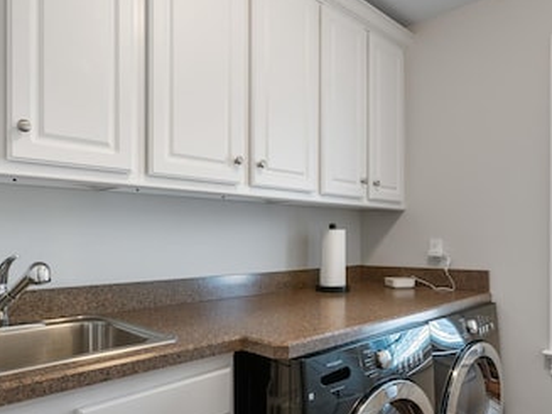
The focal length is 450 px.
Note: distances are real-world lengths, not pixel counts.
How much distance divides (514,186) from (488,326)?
68cm

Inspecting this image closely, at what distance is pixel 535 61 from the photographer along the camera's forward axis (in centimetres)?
211

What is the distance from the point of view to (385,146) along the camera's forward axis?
7.85ft

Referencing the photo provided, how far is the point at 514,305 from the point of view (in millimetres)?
2084

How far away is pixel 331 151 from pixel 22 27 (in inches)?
49.6

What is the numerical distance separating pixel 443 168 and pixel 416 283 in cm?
63

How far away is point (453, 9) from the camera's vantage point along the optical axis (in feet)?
7.90

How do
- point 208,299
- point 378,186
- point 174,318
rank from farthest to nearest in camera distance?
point 378,186
point 208,299
point 174,318

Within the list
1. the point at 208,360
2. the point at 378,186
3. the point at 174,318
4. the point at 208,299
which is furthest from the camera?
the point at 378,186

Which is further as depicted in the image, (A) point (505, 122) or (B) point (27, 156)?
(A) point (505, 122)

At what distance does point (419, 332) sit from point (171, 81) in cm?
119

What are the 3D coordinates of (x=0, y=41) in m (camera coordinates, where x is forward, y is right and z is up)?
(1.18, -0.69, 0.41)

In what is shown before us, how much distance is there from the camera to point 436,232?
238 cm

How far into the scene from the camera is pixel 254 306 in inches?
69.7

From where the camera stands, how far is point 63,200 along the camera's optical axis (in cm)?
158

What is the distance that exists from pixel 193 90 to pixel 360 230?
5.07ft

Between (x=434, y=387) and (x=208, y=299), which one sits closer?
(x=434, y=387)

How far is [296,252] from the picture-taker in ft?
7.72

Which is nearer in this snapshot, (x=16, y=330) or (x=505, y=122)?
(x=16, y=330)

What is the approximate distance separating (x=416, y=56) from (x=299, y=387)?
2.06 metres

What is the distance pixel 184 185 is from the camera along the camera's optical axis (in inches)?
60.3

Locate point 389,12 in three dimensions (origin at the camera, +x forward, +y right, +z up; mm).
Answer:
(2478, 610, 1028)

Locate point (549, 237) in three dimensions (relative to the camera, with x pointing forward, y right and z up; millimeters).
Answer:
(1993, 1246, -145)
